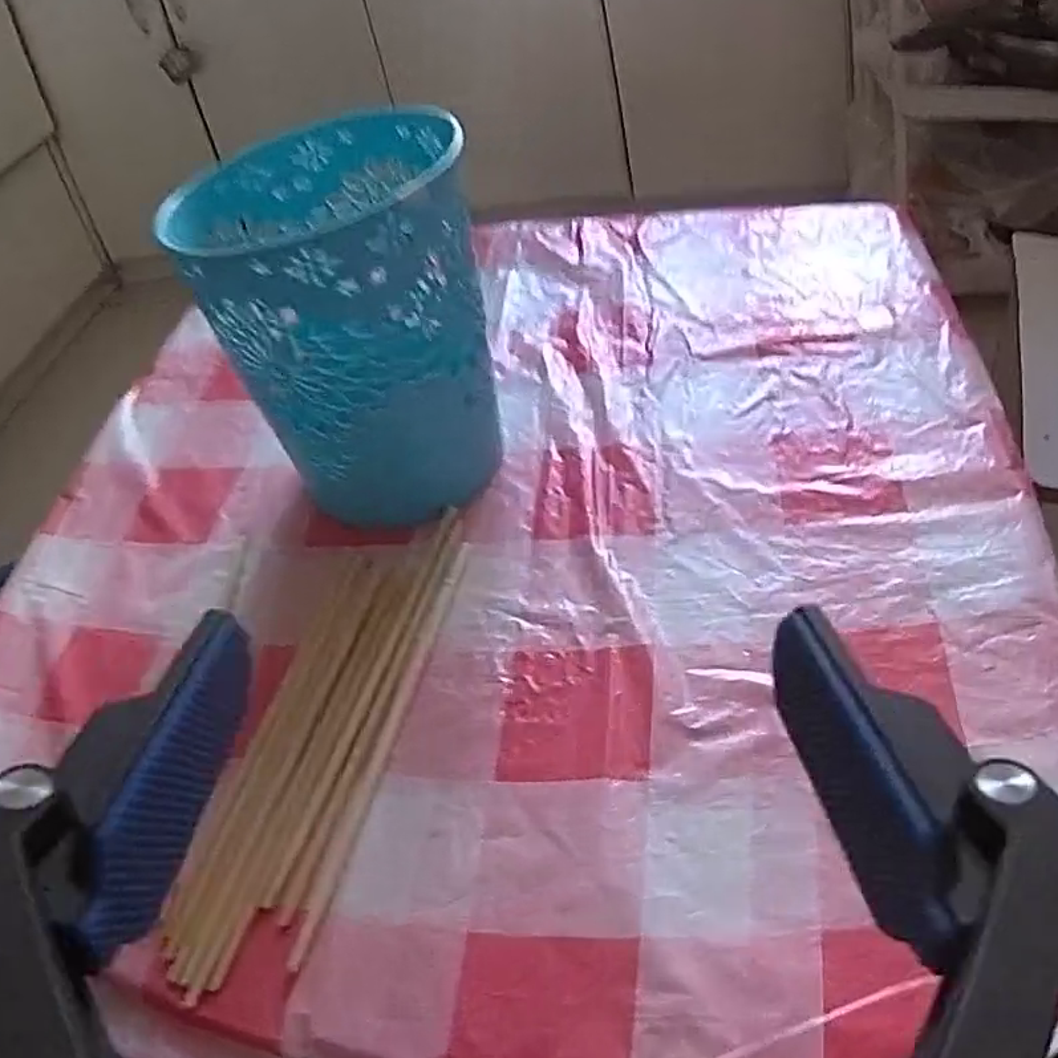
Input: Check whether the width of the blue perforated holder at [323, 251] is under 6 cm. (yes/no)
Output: no
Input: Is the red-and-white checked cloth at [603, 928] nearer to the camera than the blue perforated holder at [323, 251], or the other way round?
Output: That's the red-and-white checked cloth.
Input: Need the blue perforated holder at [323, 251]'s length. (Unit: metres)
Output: It comes to about 0.193 m.
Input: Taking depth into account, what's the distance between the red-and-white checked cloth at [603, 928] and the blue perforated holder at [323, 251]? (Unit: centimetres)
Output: Somewhere around 24.1 cm.
